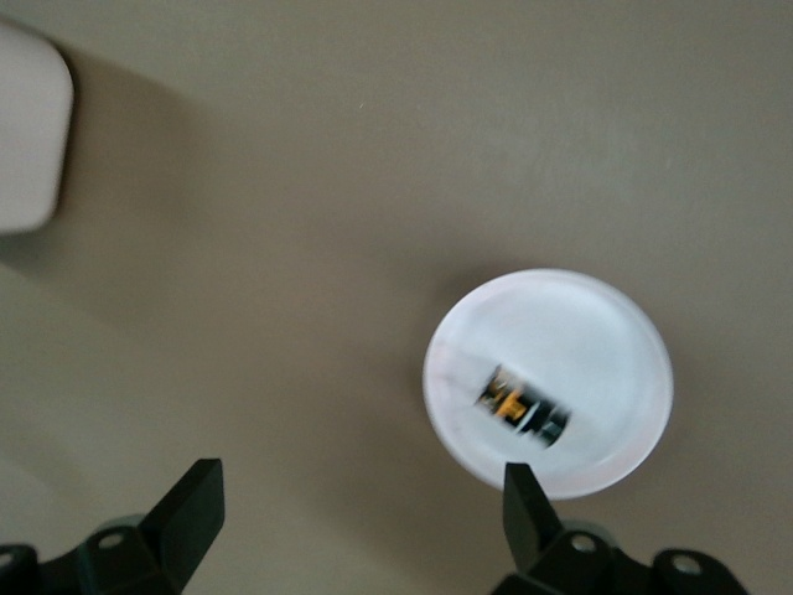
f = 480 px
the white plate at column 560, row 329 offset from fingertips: Right 139 mm / up 12 mm / forward 215 mm.
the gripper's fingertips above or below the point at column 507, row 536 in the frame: Above.
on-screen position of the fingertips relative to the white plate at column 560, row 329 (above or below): Below.
